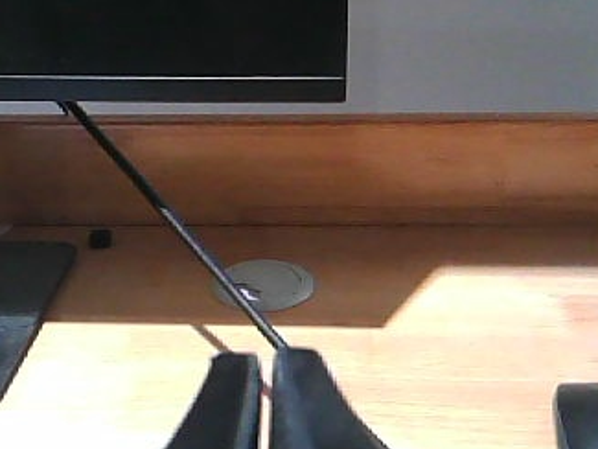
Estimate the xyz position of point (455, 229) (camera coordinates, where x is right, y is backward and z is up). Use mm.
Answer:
(114, -669, -3)

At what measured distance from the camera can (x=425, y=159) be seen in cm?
65.7

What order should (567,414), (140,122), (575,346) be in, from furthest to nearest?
(140,122) > (575,346) > (567,414)

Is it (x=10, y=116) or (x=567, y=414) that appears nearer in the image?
(x=567, y=414)

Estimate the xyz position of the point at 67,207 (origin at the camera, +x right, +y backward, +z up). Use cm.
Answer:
(-17.6, -68.6, 1.3)

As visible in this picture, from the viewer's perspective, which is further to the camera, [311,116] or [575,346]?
[311,116]

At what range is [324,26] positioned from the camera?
44.1 centimetres

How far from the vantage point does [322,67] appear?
17.67 inches

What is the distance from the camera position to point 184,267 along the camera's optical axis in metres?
0.64

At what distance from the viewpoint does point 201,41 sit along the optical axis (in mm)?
448

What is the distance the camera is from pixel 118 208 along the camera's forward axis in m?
0.69

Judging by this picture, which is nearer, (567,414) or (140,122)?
(567,414)

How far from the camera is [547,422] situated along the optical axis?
0.47 meters

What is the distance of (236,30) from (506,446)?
0.798ft

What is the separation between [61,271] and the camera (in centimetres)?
61.3

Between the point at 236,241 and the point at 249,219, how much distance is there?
27 mm

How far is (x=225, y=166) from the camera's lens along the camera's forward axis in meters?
0.66

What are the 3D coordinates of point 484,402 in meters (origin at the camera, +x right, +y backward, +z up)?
(0.098, -0.489, -0.093)

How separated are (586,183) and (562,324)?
0.15 m

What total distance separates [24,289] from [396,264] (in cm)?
24.8

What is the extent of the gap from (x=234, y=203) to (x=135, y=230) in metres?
0.08

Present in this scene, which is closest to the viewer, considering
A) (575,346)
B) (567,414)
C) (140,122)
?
(567,414)

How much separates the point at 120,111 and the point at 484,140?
261 mm
